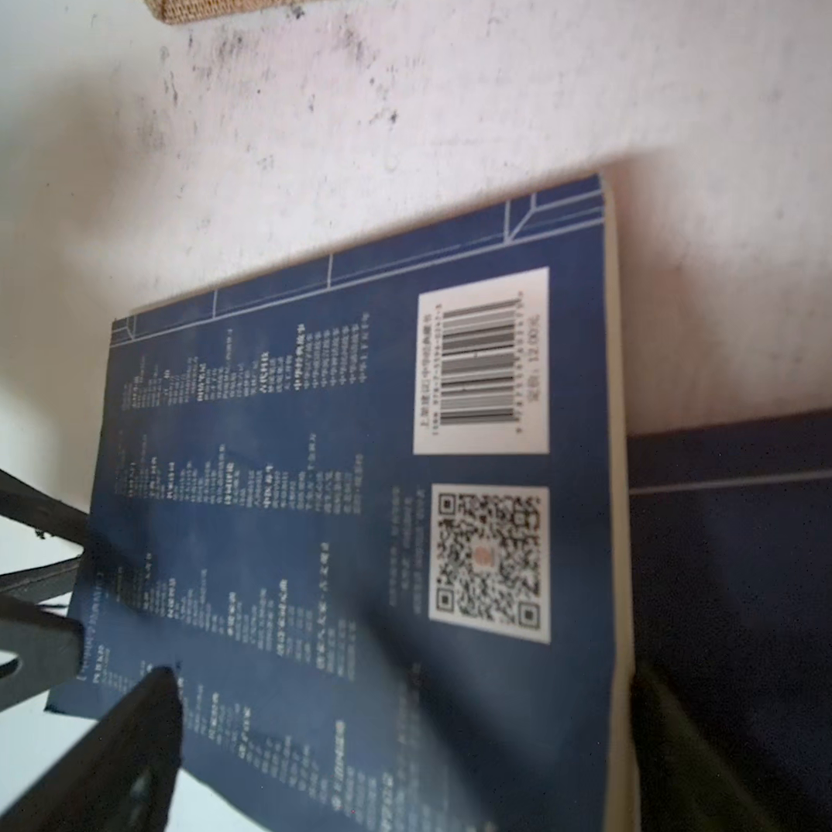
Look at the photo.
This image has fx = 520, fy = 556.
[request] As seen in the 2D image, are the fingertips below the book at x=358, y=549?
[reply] yes
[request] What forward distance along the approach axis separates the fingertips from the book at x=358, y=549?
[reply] 1.2 in
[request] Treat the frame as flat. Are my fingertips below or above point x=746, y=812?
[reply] above
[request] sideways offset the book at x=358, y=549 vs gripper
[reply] left by 0.4 in
